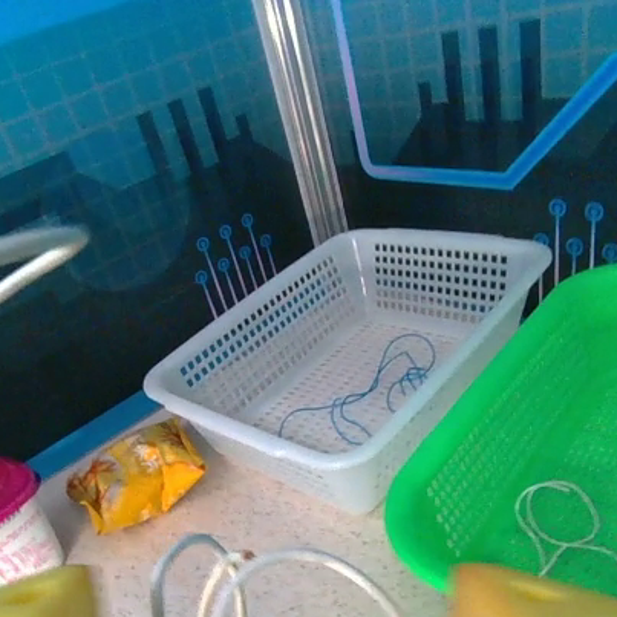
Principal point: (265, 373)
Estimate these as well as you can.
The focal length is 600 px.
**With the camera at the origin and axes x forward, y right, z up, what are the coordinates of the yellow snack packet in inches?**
(21.8, -4.3, -3.5)

